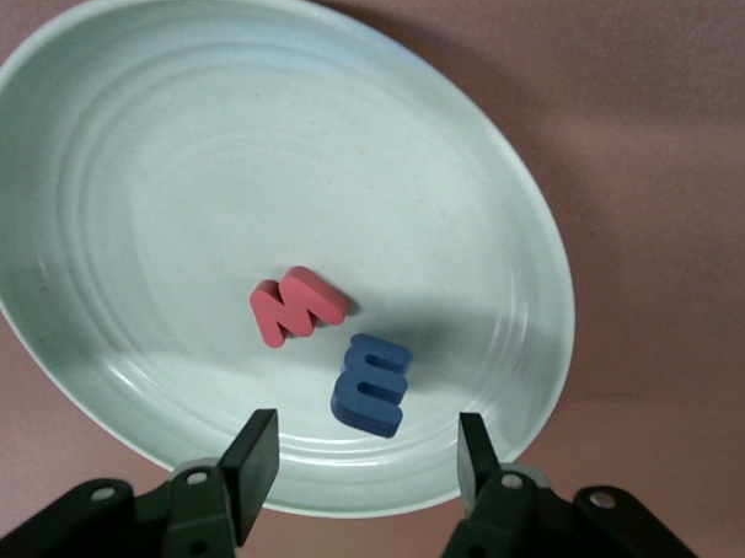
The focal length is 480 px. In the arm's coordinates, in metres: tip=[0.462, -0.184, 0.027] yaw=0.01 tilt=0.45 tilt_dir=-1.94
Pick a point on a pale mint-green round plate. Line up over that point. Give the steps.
Pale mint-green round plate: pixel (205, 139)
Going straight down, the gripper lands at: (385, 383)
Error right in the picture ≈ -0.055 m
Error up in the picture ≈ 0.098 m
Picture right, in the arm's axes = (cos(yaw), sin(yaw)) = (cos(0.01), sin(0.01)) = (1.000, 0.010)
Picture up, in the arm's axes = (-sin(yaw), cos(yaw)) = (-0.010, 1.000)
Move = error right × picture right + error up × picture up = -0.055 × (1.000, 0.010) + 0.098 × (-0.010, 1.000) = (-0.056, 0.097) m
Goal = tip + move = (0.462, -0.184) + (-0.056, 0.097) = (0.406, -0.087) m
Length of the move = √((-0.056)² + 0.097²) = 0.112 m
Lined up already (within 0.02 m)? 0.112 ≥ 0.02, so no
